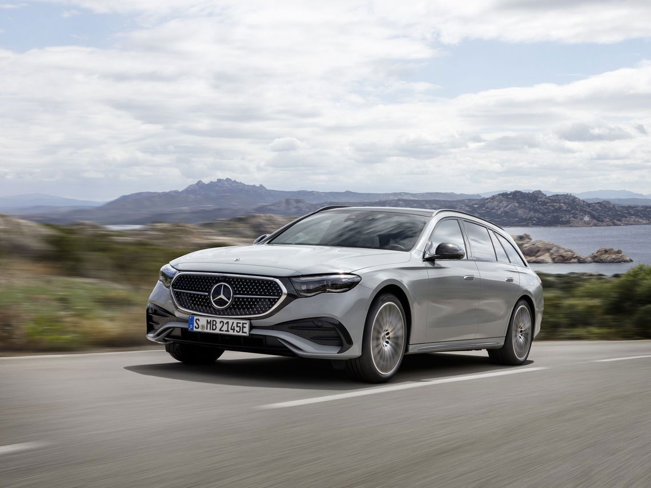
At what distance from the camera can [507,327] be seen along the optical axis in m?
9.44

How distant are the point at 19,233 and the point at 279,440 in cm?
1090

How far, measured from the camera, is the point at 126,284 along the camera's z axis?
43.8 ft

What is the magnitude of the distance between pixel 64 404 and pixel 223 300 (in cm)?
168

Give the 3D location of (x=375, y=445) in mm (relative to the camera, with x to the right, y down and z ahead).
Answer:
(289, 1161, 4822)

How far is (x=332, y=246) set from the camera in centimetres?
784

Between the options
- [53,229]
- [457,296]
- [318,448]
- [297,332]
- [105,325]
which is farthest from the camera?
[53,229]

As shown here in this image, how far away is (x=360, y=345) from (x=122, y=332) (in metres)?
4.14

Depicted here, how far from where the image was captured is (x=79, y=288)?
12.8 m

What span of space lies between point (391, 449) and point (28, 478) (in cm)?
198

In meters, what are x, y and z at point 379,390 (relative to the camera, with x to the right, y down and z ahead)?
(0.44, 1.19, 6.77)

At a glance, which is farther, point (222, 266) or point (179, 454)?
point (222, 266)

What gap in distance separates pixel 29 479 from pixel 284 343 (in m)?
3.07

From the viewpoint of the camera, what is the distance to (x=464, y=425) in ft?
18.2

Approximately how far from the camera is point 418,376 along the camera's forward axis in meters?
7.99

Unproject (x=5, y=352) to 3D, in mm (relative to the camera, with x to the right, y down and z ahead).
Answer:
(-3331, 1131, 8683)

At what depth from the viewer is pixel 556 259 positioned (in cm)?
4692

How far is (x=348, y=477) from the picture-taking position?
4.09m

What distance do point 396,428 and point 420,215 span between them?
11.6 feet

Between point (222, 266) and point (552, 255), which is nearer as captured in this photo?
point (222, 266)

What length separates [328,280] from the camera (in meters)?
6.75

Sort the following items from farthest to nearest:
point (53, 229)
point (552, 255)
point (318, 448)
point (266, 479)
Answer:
point (552, 255) → point (53, 229) → point (318, 448) → point (266, 479)

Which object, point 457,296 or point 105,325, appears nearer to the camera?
point 457,296
